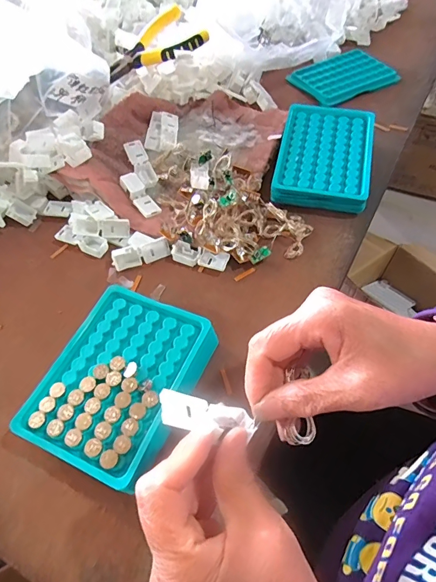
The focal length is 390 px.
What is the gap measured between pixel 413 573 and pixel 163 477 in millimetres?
143

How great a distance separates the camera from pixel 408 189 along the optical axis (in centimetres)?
139.4

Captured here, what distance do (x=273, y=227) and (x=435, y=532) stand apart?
0.919 feet

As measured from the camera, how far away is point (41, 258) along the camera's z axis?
0.404 meters

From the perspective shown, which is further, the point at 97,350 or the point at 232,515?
the point at 97,350

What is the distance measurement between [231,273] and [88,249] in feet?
0.486

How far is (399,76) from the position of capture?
545mm

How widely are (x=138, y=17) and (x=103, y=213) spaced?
43.7 cm

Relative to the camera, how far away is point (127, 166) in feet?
1.407

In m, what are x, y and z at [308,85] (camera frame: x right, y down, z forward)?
(0.124, -0.281, 0.539)

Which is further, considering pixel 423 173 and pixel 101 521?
pixel 423 173

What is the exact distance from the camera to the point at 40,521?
272 millimetres

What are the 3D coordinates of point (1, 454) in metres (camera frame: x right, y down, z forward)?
(-0.162, 0.123, 0.295)

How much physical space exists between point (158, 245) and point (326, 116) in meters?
0.246

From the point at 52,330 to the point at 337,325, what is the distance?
0.845ft

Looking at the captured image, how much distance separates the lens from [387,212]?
1328mm

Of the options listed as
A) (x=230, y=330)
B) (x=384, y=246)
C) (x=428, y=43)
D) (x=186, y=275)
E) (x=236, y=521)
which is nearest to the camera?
(x=236, y=521)

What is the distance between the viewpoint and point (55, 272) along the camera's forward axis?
0.393m

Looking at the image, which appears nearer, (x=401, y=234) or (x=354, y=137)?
(x=354, y=137)

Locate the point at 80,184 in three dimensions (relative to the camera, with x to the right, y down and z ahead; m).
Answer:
(-0.140, -0.108, 0.399)

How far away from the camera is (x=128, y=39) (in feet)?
1.679

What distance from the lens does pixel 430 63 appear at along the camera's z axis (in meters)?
0.570

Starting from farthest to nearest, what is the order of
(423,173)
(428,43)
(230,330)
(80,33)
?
(423,173) > (428,43) > (80,33) > (230,330)
